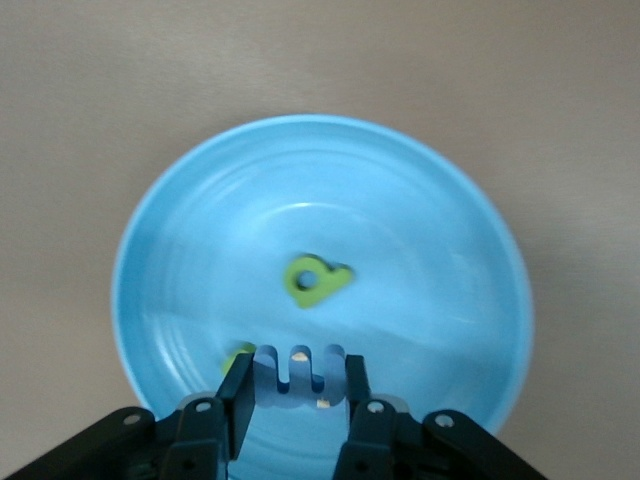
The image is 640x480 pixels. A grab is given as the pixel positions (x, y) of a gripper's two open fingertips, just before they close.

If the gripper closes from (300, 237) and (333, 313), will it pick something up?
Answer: Yes

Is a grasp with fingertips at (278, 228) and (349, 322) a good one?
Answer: Yes

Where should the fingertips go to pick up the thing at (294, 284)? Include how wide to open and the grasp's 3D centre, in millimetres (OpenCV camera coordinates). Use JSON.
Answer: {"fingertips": [[283, 230], [340, 322]], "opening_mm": 56, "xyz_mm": [-5, 17, 199]}

